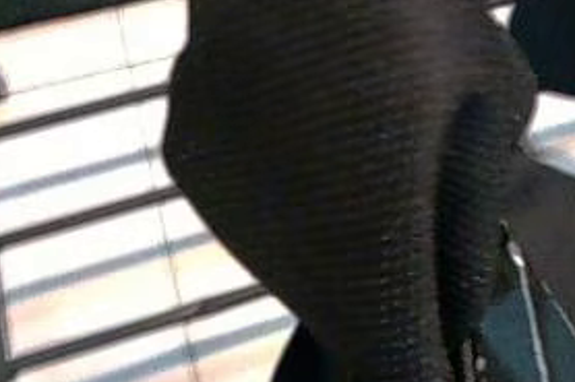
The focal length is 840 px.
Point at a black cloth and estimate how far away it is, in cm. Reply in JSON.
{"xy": [350, 106], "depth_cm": 6.2}
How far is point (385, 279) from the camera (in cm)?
6.4
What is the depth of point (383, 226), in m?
0.06
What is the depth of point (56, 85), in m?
0.87
